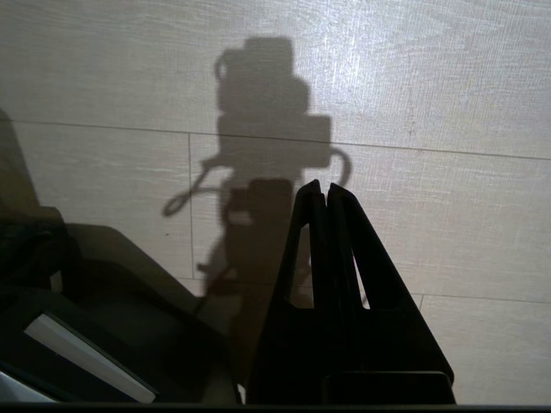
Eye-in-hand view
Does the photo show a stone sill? No.
Is there a pale plank floor in view? Yes.
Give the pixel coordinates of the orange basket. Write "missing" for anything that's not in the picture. missing
